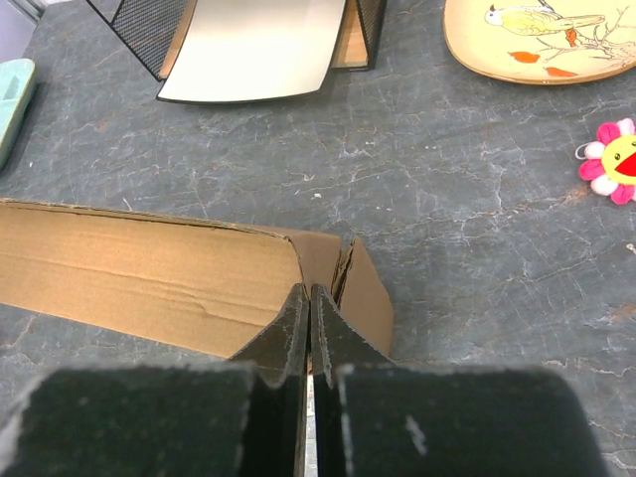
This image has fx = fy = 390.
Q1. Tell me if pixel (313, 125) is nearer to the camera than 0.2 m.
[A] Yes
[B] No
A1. [B]

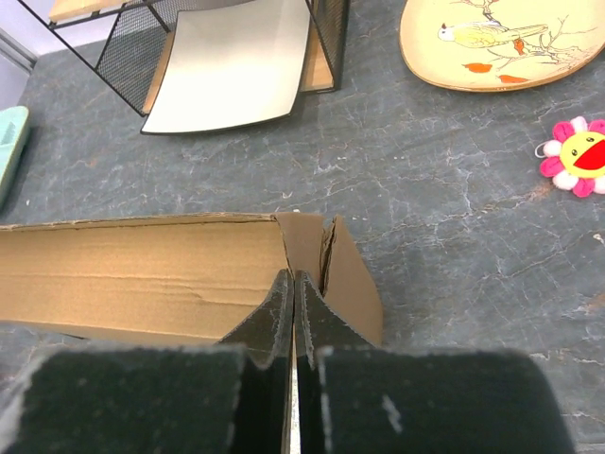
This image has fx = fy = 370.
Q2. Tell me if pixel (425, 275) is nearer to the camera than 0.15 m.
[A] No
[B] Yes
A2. [A]

